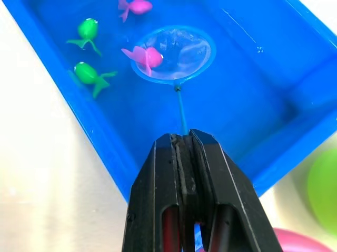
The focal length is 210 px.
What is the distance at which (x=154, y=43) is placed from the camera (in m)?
0.190

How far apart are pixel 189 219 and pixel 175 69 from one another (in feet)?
0.460

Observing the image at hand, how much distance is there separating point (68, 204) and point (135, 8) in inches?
8.02

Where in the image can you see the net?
[173, 55]

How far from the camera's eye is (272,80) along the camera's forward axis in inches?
8.27

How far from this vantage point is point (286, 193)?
187 mm

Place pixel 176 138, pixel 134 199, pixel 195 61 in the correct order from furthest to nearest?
pixel 195 61
pixel 176 138
pixel 134 199

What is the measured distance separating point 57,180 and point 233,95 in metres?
0.184

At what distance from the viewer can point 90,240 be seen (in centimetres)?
17.2

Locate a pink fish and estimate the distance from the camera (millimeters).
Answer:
[143, 55], 181 millimeters

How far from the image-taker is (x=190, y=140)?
0.270ft

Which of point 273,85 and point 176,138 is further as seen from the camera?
point 273,85

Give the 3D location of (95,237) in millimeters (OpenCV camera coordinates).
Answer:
(-62, 97, 172)

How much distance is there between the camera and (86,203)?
180 millimetres

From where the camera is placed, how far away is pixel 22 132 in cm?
19.5

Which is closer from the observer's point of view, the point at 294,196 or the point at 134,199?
the point at 134,199

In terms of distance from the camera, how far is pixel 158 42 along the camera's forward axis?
189mm

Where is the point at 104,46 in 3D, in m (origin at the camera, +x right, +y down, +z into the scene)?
(-0.066, -0.080, 0.211)

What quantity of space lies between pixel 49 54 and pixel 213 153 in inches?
5.58
